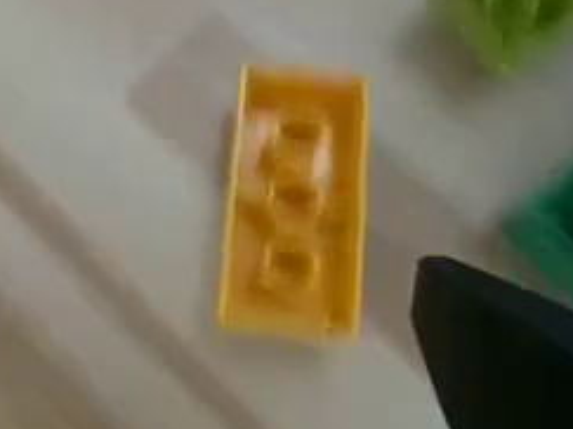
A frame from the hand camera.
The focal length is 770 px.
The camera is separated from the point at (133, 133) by 207 millimetres.
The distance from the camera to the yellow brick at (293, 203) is 190 millimetres.
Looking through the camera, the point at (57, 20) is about 211 millimetres away.
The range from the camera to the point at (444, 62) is 227 millimetres.
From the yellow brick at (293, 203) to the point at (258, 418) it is 54 millimetres.
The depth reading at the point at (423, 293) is 114 millimetres.
